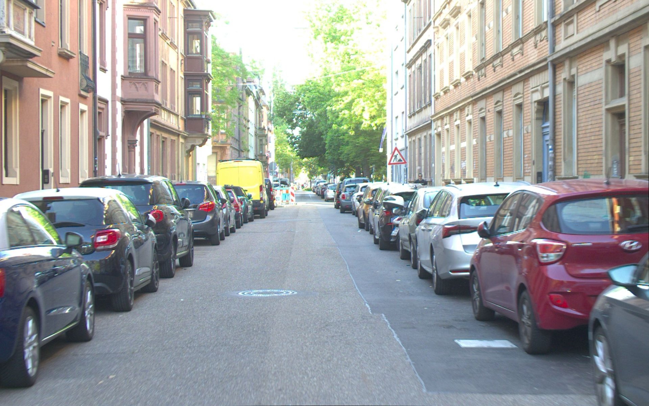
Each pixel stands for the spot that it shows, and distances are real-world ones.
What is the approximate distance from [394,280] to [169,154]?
34.7 metres

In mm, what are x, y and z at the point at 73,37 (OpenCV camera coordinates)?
(-6714, -4346, 31309)

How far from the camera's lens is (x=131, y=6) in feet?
130

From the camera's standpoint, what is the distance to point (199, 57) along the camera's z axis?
62.1 metres

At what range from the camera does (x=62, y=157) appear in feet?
95.9

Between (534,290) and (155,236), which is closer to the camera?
(534,290)

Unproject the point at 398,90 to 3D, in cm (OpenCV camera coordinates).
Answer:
(513, -729, 7820)

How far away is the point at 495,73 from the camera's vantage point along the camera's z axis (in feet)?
118

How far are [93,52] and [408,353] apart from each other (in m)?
25.2

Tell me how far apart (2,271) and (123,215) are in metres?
5.29

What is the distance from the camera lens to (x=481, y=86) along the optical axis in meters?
39.1

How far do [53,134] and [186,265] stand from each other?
9.56 metres

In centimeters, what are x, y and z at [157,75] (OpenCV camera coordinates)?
(-581, -430, 4066)

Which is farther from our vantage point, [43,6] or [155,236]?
[43,6]

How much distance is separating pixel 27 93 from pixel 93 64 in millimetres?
8169

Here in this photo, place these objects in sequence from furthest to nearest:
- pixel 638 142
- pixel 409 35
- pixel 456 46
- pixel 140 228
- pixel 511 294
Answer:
pixel 409 35
pixel 456 46
pixel 638 142
pixel 140 228
pixel 511 294

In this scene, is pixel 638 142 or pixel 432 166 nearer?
pixel 638 142

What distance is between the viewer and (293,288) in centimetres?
1596

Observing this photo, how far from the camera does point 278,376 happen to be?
877 centimetres

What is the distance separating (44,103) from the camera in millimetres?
27422

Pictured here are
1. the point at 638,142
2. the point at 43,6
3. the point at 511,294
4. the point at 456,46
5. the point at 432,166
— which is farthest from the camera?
the point at 432,166

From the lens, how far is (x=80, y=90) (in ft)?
104

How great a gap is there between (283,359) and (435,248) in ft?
23.9
